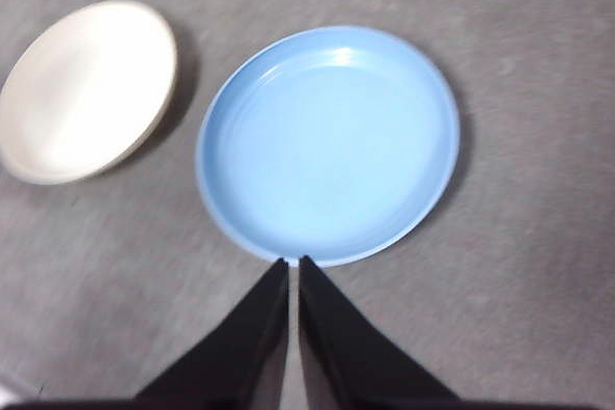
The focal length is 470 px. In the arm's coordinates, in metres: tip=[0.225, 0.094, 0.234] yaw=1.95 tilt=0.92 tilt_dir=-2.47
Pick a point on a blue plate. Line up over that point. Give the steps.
Blue plate: at (329, 141)
Going straight down, the gripper lands at: (405, 358)
Offset right in the picture ~ -0.040 m
Offset up in the picture ~ 0.158 m
Picture right, in the arm's axes = (cos(yaw), sin(yaw)) = (cos(1.95), sin(1.95)) = (-0.370, 0.929)
Picture up, in the arm's axes = (-sin(yaw), cos(yaw)) = (-0.929, -0.370)
Move = offset right * picture right + offset up * picture up = -0.040 * (-0.370, 0.929) + 0.158 * (-0.929, -0.370) = (-0.132, -0.096) m
Target = tip + move = (0.225, 0.094) + (-0.132, -0.096) = (0.093, -0.002) m
Length of the move = sqrt((-0.132)**2 + (-0.096)**2) = 0.163 m
Lined up already (within 0.02 m)? 0.163 >= 0.02, so no
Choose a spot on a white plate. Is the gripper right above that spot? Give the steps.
White plate: at (85, 90)
Going straight down, the gripper lands at: (405, 358)
Offset right in the picture ~ -0.289 m
Offset up in the picture ~ 0.255 m
Picture right, in the arm's axes = (cos(yaw), sin(yaw)) = (cos(1.95), sin(1.95)) = (-0.370, 0.929)
Picture up, in the arm's axes = (-sin(yaw), cos(yaw)) = (-0.929, -0.370)
Move = offset right * picture right + offset up * picture up = -0.289 * (-0.370, 0.929) + 0.255 * (-0.929, -0.370) = (-0.130, -0.363) m
Target = tip + move = (0.225, 0.094) + (-0.130, -0.363) = (0.095, -0.269) m
Length of the move = sqrt((-0.130)**2 + (-0.363)**2) = 0.386 m
Lined up (within 0.02 m)? 0.386 >= 0.02, so no
